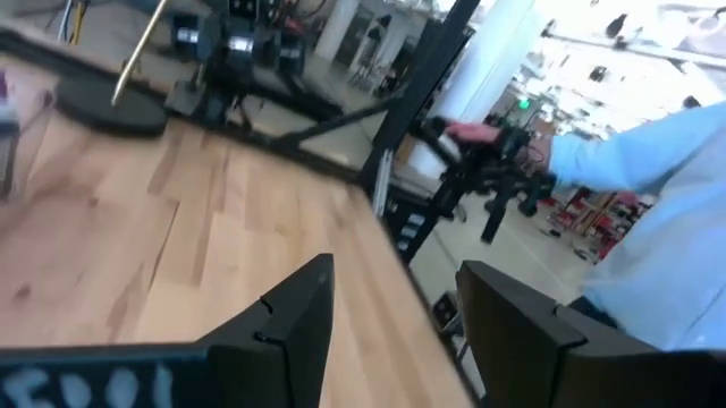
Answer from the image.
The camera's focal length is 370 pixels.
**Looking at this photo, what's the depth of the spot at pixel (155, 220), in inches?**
13.9

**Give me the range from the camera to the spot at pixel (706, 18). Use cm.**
353.6

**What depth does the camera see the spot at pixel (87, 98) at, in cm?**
44.7

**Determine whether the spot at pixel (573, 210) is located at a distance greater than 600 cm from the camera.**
nope

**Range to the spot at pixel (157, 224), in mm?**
349

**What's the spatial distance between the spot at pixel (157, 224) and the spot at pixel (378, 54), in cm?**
382.1

